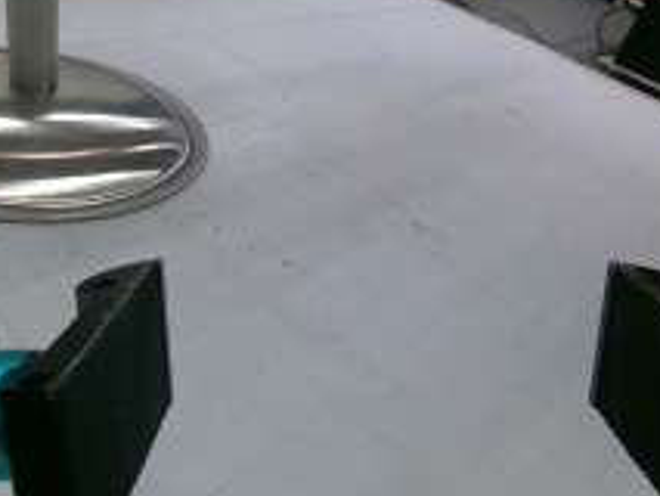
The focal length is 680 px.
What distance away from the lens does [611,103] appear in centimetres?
53.7

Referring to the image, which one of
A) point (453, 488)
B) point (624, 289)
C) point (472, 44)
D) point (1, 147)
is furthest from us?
point (472, 44)

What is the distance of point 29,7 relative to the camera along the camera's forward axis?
10.66 inches

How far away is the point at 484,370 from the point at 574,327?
5.8 cm

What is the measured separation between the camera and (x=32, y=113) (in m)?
0.281

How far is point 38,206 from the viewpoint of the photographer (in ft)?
0.780

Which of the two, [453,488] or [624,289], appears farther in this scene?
[453,488]

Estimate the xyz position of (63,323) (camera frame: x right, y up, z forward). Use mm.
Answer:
(-80, -23, 199)

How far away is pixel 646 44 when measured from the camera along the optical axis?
271.5cm

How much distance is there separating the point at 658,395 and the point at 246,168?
233 millimetres

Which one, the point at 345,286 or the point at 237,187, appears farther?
the point at 237,187

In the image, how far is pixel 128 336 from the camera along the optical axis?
0.088m

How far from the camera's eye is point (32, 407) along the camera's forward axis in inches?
2.62

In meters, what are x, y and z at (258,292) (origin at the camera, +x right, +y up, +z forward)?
(-0.025, -0.016, 0.234)

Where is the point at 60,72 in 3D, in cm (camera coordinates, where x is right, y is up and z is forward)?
(-12.6, 8.2, 31.5)

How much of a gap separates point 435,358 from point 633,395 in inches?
5.29

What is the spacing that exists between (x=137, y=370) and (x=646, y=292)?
0.071 m

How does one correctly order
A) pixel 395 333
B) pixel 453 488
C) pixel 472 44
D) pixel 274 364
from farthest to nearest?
pixel 472 44 → pixel 395 333 → pixel 274 364 → pixel 453 488

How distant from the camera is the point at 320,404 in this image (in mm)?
200

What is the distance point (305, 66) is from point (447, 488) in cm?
30.0

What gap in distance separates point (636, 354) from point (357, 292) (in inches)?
6.15

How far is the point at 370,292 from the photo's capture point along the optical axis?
25.1 centimetres

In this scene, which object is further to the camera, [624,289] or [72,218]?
[72,218]
